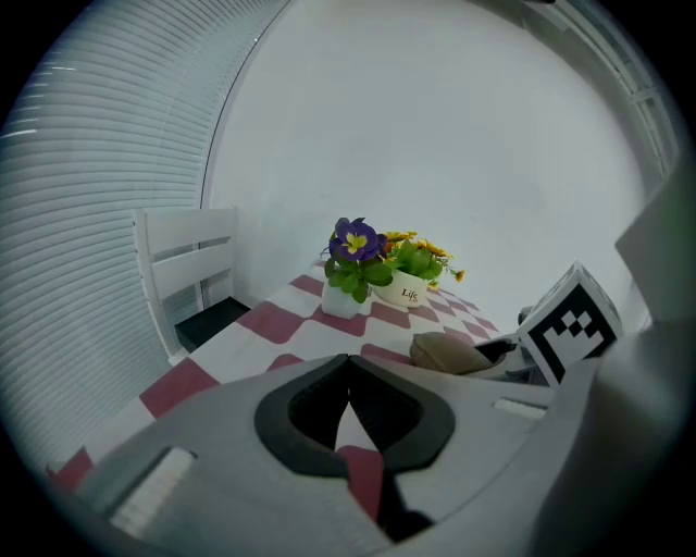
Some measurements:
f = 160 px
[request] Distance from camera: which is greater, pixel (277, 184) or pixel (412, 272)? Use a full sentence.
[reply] Between pixel (277, 184) and pixel (412, 272), the one lying at greater depth is pixel (277, 184).
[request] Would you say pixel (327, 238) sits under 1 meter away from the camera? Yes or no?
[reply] yes
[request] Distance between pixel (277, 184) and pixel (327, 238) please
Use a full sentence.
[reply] Going straight from pixel (277, 184) to pixel (327, 238) covers 0.308 meters.
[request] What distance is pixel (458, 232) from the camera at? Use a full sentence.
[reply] The z-distance from the camera to pixel (458, 232) is 0.551 meters.
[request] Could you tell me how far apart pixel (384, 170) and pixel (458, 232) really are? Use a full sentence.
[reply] The straight-line distance between pixel (384, 170) and pixel (458, 232) is 0.362 meters.
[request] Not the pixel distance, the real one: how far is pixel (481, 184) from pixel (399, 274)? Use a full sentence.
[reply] A straight line from pixel (481, 184) to pixel (399, 274) would be 0.542 meters long.
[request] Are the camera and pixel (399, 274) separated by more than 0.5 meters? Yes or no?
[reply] no
